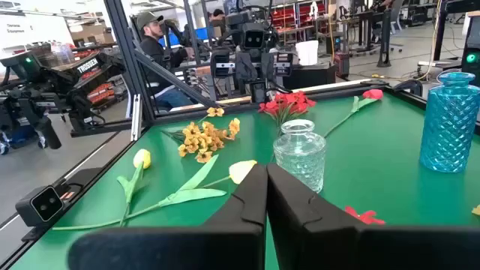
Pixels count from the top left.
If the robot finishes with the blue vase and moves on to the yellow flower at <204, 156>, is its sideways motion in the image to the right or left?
Left
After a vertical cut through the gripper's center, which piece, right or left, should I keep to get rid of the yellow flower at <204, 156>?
Right
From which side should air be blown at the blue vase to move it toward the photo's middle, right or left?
Right
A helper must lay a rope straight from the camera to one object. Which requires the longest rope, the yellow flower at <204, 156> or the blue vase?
The yellow flower
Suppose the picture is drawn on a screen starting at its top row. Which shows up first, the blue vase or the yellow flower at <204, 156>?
The blue vase
